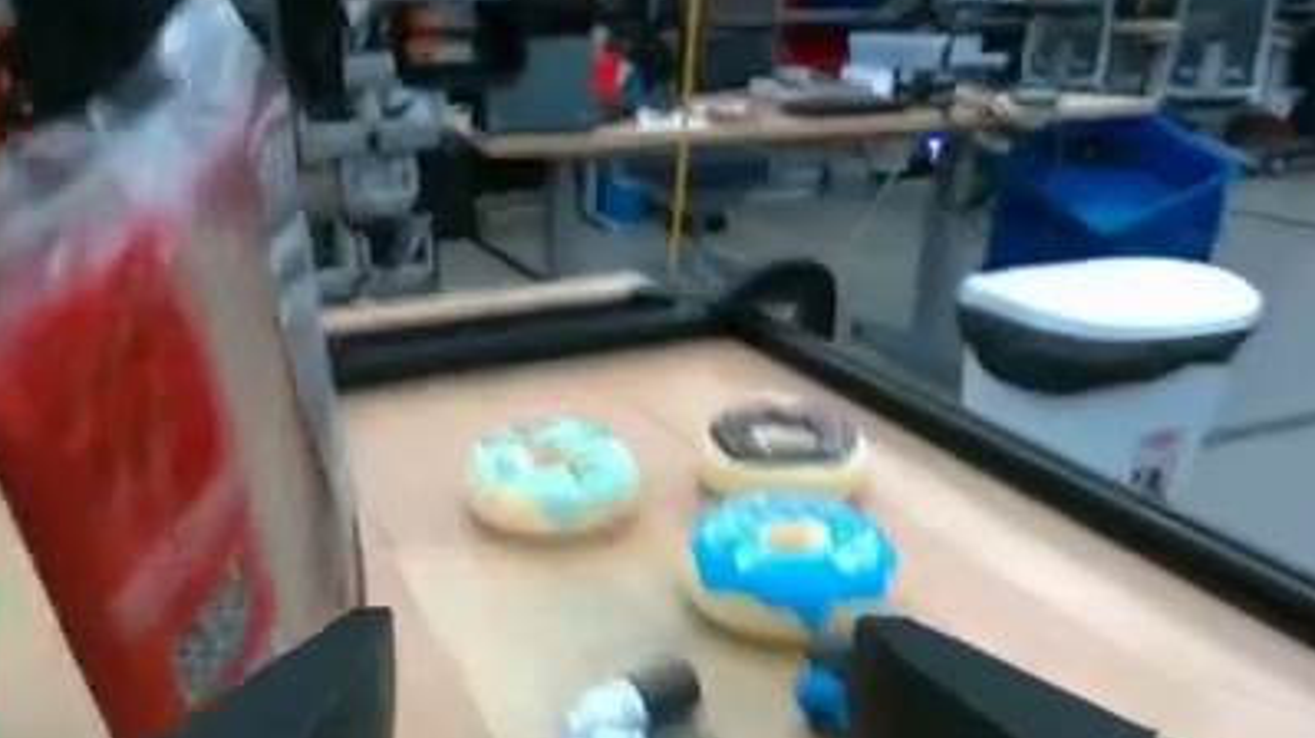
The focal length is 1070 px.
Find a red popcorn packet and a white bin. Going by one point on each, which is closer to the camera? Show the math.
Red popcorn packet: at (130, 327), depth ≈ 14.0 cm
White bin: at (1105, 340), depth ≈ 151.6 cm
Compare the depths: 14.0 < 151.6
Answer: red popcorn packet
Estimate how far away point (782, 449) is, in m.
0.504
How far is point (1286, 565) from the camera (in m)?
0.423
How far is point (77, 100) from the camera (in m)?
0.237
